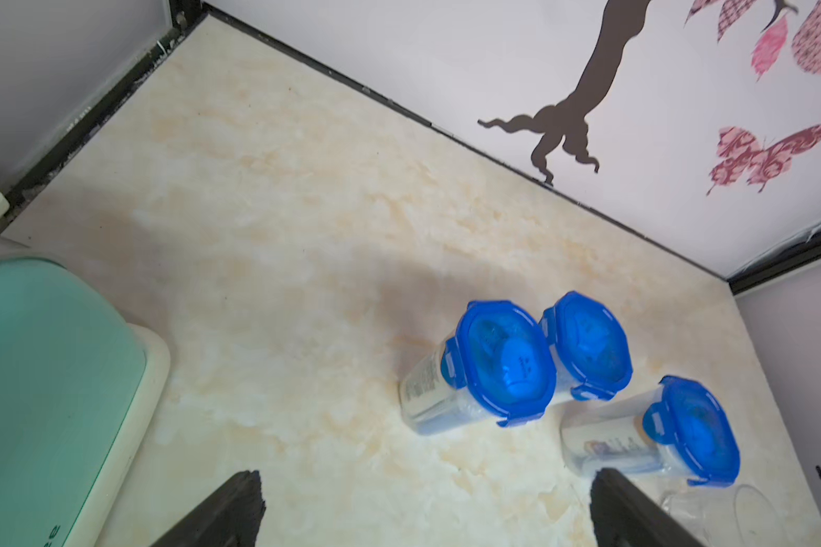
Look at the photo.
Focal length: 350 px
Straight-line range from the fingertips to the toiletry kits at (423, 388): twenty-one centimetres.
